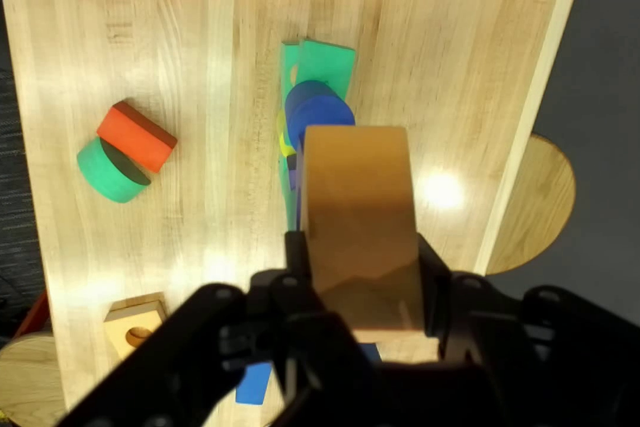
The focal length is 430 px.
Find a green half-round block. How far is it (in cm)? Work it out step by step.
Location: (112, 174)
Opposite edges: (85, 147), (134, 196)
Size in the image = sqrt((134 - 85)^2 + (196 - 147)^2) = 69 px
Actual size: about 7.5 cm
Distance from the camera = focal length * actual size / size in the image = 430 * 7.5 / 69 = 46.7 cm
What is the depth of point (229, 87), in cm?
48.4
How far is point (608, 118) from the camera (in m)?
1.618
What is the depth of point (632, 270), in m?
1.635
